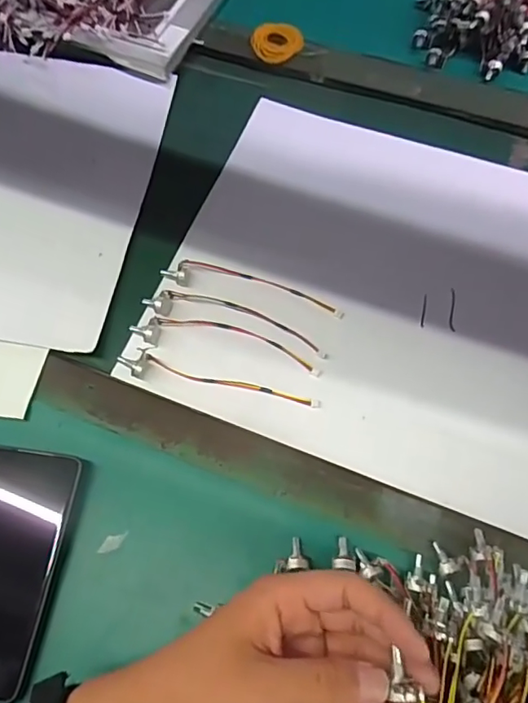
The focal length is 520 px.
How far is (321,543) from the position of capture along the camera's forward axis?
1.240 ft

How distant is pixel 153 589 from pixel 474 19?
64.3cm

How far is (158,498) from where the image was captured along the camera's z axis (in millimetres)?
397

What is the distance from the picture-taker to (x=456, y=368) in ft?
1.489

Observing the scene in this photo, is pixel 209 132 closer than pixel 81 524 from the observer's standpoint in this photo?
No

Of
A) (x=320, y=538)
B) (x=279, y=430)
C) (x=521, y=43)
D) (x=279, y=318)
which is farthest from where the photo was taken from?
(x=521, y=43)

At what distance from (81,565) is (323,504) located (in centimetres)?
18.6

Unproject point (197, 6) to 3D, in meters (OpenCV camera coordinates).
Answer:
(-0.080, -0.418, 0.631)

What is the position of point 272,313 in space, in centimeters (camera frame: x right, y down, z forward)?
(0.8, -3.4, 46.8)

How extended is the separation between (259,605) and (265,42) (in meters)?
0.592

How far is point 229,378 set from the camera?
44.7 cm

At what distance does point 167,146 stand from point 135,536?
15.91 inches

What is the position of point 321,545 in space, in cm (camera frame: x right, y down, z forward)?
(4.2, 14.1, 37.7)

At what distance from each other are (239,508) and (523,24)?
57.8cm

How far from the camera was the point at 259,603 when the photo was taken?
277mm

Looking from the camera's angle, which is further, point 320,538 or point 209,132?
point 209,132

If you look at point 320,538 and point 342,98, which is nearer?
point 320,538

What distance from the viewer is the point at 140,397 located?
1.458 feet

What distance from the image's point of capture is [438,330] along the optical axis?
0.466 meters

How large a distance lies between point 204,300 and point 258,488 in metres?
0.179

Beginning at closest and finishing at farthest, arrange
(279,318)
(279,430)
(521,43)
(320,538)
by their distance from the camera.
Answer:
1. (320,538)
2. (279,430)
3. (279,318)
4. (521,43)

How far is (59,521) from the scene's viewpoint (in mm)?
389

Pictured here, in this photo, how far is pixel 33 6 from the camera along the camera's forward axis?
61.5cm
